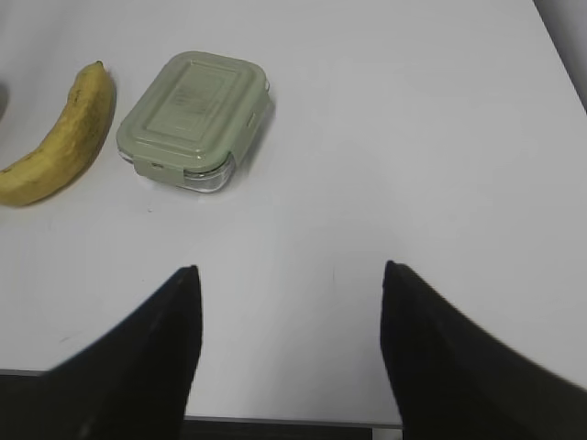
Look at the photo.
the banana lateral position vs fingertips ... left 19.6 centimeters
fingers to the banana forward along the approach axis ... 29.7 centimeters
